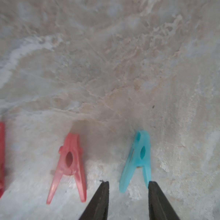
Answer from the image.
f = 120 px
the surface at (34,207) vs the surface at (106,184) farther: the surface at (34,207)
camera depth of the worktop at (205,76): 10.5 centimeters
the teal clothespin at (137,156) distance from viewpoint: 10.1 centimeters
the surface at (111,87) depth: 10.0 centimeters
